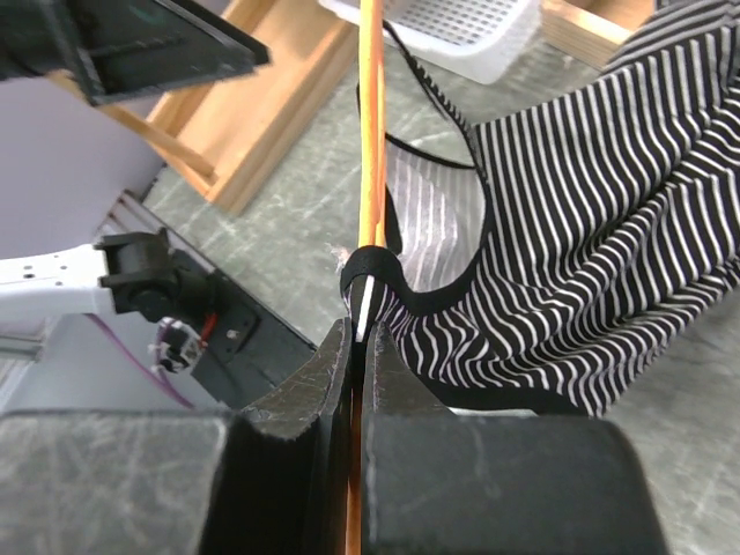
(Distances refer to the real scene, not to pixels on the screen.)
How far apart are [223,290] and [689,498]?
1.740ft

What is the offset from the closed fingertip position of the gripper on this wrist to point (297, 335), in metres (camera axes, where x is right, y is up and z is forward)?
(-0.090, -0.053, 0.387)

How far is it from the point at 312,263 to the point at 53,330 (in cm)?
49.6

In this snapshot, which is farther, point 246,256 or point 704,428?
point 246,256

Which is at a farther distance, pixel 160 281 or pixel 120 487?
pixel 160 281

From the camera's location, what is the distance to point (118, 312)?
19.41 inches

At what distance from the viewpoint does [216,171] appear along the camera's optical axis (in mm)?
669

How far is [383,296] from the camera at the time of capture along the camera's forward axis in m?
0.150

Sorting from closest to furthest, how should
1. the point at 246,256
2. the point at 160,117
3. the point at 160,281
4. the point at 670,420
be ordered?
the point at 670,420
the point at 160,281
the point at 246,256
the point at 160,117

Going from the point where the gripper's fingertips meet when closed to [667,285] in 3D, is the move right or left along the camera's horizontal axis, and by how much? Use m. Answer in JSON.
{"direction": "right", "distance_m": 0.221}

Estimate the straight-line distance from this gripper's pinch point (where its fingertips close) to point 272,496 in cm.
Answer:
10.5

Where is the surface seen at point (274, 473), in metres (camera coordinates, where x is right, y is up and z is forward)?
(-0.010, -0.020, 0.045)

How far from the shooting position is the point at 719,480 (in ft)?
1.119

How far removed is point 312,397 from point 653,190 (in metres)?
0.360

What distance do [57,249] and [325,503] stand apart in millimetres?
855

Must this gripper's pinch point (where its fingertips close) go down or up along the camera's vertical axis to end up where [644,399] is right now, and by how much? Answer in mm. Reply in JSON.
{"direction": "down", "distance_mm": 85}

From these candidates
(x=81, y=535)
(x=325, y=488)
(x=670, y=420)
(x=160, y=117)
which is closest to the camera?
(x=81, y=535)

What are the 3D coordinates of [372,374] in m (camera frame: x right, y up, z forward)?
(-0.001, -0.021, 0.098)

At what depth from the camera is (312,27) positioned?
0.669 metres

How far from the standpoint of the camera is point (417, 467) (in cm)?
3.2

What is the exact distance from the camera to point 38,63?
0.855 ft

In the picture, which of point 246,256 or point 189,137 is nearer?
point 246,256

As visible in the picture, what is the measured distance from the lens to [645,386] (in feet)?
1.238

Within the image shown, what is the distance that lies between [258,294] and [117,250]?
0.548 feet

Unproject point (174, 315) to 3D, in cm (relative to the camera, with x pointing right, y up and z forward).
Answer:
(-24.7, -4.8, 54.5)

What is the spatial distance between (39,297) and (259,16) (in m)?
0.535

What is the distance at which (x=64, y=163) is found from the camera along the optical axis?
0.682m
